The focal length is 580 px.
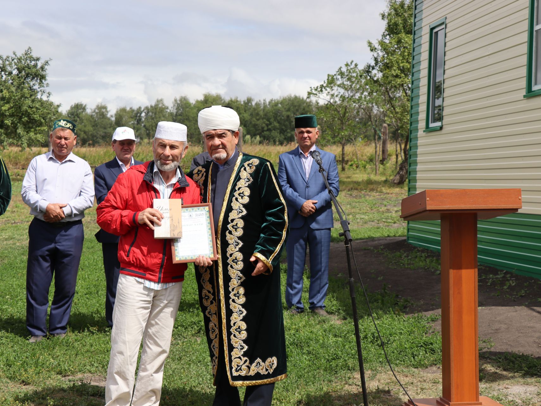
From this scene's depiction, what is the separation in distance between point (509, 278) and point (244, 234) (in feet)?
20.8

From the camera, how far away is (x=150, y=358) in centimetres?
399

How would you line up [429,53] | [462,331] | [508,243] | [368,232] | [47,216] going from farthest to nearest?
[368,232] > [429,53] > [508,243] > [47,216] > [462,331]

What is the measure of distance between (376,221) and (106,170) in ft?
40.0

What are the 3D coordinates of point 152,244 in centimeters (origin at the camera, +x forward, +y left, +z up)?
(385, 79, -28)

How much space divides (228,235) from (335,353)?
246 centimetres

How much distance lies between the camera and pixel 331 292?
8.46m

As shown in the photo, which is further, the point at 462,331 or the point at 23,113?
the point at 23,113

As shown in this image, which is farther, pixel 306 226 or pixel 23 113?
pixel 23 113

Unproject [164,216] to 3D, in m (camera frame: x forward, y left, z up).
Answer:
(3.76, 0.69, -0.09)

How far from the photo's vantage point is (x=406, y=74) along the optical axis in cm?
2606

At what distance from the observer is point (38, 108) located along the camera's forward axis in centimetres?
2646

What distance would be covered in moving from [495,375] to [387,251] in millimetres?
6762

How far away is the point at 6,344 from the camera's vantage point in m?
6.04

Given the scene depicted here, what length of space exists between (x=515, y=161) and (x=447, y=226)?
6391 mm

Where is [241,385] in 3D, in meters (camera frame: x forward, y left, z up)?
(3.82, 0.19, -1.21)

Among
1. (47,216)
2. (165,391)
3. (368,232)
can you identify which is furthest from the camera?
(368,232)

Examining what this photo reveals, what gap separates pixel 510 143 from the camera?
9.32 m

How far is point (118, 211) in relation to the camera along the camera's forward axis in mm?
3884

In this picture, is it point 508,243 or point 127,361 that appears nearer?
point 127,361

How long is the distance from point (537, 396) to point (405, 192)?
19913 mm

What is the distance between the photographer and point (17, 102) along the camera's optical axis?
25752 millimetres

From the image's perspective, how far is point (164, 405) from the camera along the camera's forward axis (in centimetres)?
464
